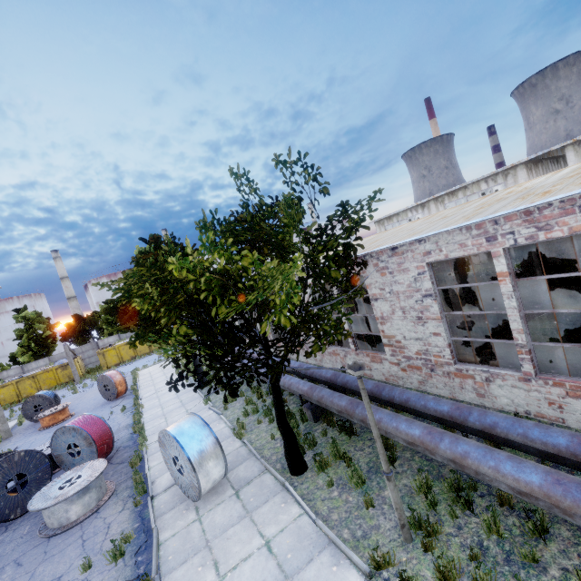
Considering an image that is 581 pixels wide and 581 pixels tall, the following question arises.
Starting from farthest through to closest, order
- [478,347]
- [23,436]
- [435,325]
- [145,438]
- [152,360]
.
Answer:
[152,360]
[23,436]
[145,438]
[478,347]
[435,325]

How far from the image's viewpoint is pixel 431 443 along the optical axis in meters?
5.69

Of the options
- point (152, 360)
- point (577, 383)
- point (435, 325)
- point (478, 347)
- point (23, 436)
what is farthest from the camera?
point (152, 360)

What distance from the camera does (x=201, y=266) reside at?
14.0ft

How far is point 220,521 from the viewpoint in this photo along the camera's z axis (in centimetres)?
695

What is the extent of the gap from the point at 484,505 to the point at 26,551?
11621 millimetres

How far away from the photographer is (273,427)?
10.5 meters

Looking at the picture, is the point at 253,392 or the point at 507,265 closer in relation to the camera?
the point at 507,265

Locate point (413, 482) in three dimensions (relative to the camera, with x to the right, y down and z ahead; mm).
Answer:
(2696, 4208, 6367)

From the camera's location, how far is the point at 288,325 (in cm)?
525

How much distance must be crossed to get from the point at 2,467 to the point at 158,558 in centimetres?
739

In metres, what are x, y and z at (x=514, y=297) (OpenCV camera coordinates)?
(5.17, 0.16, 6.71)

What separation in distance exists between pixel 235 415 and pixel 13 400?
3590cm

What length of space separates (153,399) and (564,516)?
19273 mm

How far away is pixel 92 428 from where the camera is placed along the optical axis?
11.4 m

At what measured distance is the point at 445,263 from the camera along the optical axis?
10.9 metres

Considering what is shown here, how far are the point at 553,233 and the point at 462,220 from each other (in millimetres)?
2261

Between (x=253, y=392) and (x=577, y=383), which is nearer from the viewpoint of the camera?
(x=577, y=383)

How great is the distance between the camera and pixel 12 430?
21.5m

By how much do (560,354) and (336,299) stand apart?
6040 mm

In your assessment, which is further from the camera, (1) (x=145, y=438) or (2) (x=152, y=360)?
(2) (x=152, y=360)

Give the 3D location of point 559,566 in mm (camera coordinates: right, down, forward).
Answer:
(3884, 3988, 4191)

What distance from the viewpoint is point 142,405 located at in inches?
679
